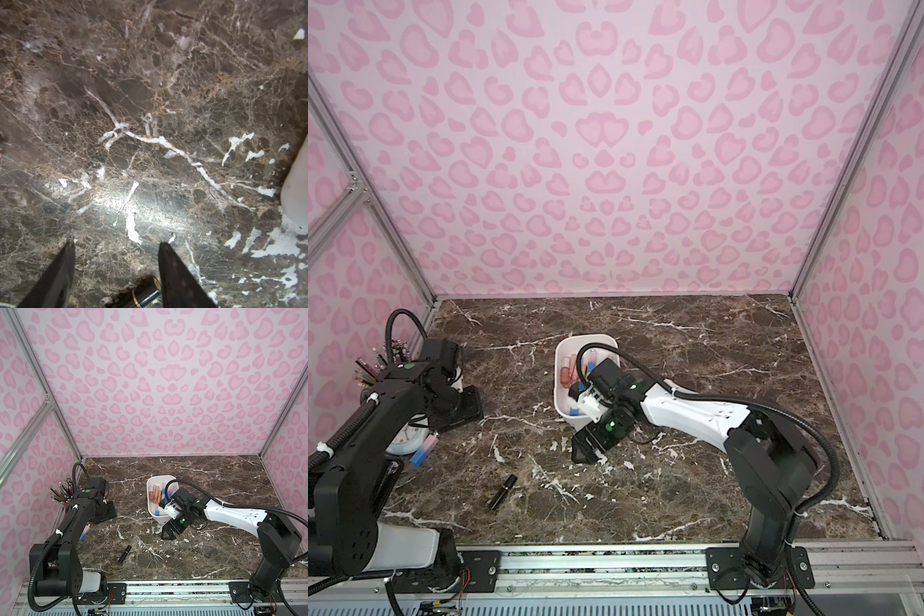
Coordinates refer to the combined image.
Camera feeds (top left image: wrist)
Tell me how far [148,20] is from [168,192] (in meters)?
0.157

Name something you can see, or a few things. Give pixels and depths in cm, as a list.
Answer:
- lipstick [139,293]: 21.9 cm

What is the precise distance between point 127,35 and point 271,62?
0.459 feet

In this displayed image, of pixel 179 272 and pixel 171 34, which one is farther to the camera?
pixel 171 34

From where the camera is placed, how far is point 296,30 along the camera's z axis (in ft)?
0.629

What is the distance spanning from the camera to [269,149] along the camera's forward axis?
21.9 cm

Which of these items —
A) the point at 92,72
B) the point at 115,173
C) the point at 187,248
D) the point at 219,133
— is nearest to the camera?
the point at 92,72

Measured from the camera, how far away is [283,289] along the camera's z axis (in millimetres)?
290

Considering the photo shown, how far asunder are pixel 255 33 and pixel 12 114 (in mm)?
232

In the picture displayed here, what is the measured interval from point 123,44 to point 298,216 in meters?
0.238

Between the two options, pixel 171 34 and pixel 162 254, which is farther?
pixel 171 34

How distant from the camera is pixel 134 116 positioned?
0.167 meters

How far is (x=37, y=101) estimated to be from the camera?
0.451 feet

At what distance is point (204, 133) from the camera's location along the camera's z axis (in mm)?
192

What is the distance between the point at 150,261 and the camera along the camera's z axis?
0.217m

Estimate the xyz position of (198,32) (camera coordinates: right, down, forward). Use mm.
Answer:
(37, -101, 165)

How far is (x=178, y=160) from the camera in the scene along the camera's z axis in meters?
0.192

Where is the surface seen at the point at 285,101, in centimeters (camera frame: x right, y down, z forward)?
(12.9, -5.0, 20.8)
